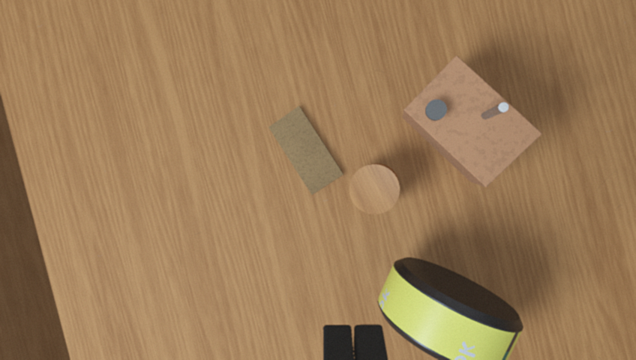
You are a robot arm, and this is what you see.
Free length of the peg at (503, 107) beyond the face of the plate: 4.4 centimetres
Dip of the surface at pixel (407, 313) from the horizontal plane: 41°
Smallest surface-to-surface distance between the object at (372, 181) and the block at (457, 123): 3.2 centimetres
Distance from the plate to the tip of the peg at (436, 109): 0.6 centimetres
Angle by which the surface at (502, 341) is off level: 37°
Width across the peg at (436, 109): 1.2 centimetres
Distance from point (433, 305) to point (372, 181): 8.6 centimetres
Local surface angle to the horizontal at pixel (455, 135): 0°
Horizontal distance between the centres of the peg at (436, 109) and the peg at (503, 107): 2.9 centimetres
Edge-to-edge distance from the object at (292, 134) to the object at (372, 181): 1.0 centimetres
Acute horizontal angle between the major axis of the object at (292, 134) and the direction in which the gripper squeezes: 57°
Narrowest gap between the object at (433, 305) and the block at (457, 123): 6.4 centimetres
